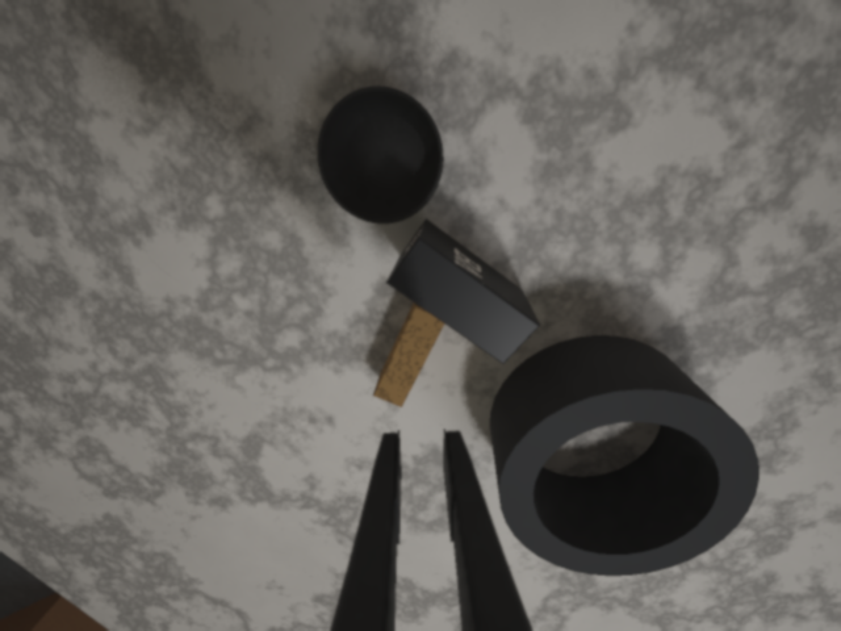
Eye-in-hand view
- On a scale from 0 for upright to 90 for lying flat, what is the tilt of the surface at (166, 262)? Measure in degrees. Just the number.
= 90
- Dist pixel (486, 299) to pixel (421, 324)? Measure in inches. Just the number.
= 1.6
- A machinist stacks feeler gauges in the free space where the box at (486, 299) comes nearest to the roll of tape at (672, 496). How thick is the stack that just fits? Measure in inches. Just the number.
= 1.1
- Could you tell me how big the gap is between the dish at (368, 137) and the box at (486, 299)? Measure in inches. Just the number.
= 0.2
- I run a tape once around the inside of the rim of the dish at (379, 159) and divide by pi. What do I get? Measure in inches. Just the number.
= 1.9
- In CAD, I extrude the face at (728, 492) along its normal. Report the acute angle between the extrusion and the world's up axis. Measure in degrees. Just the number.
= 0
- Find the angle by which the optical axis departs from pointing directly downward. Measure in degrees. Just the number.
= 23
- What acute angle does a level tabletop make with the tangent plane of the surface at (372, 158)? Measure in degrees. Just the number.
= 0
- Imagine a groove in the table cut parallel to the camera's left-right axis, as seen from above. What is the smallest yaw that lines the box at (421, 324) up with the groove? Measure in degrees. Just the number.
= 66
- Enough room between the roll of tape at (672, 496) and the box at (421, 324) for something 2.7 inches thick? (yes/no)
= No
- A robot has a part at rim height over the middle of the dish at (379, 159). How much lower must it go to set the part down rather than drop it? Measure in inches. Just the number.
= 0.6
